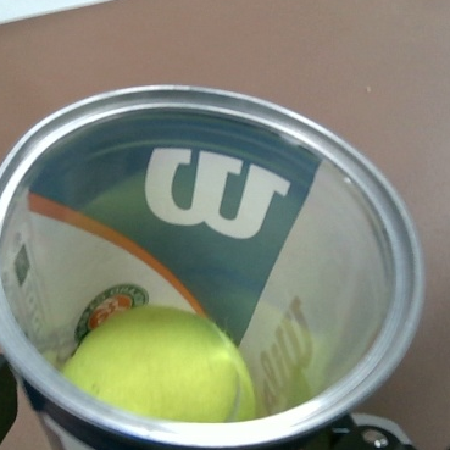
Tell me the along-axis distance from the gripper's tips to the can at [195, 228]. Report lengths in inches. 0.7
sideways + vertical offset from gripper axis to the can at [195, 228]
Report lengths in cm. right by 1.4, up by 5.2
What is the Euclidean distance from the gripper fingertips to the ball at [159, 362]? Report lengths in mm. 11
